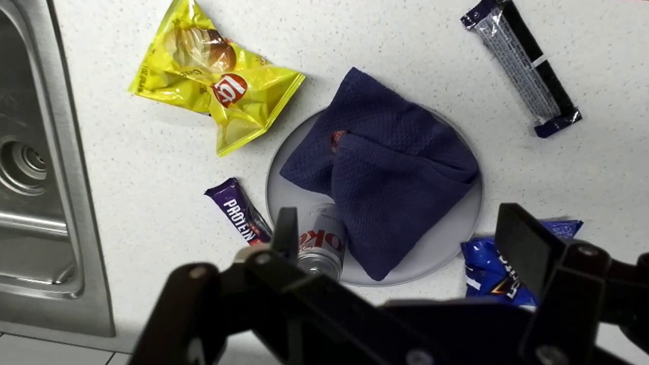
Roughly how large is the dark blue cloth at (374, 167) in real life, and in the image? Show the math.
Real size ≈ 18.8 cm
Edge pixels: (320, 115), (433, 224)
Apparent size = √((433 - 320)² + (224 - 115)²) = 157 px
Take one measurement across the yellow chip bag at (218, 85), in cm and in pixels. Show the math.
Real size ≈ 14.6 cm
Edge pixels: (152, 41), (272, 122)
Apparent size = √((272 - 152)² + (122 - 41)²) = 145 px
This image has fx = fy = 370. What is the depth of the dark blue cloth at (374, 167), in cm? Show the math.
Distance = focal length · real size / apparent size = 370 · 18.8 / 157 = 44.3 cm
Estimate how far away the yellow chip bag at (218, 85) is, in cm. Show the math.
Distance = focal length · real size / apparent size = 370 · 14.6 / 145 = 37.3 cm
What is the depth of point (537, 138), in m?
0.417
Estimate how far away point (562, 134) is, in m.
0.412
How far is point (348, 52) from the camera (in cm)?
39.6
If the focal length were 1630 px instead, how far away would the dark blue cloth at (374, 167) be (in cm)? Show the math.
Distance = focal length · real size / apparent size = 1630 · 18.8 / 157 = 195.2 cm
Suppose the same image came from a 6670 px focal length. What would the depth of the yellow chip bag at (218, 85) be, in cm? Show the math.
Distance = focal length · real size / apparent size = 6670 · 14.6 / 145 = 671.6 cm
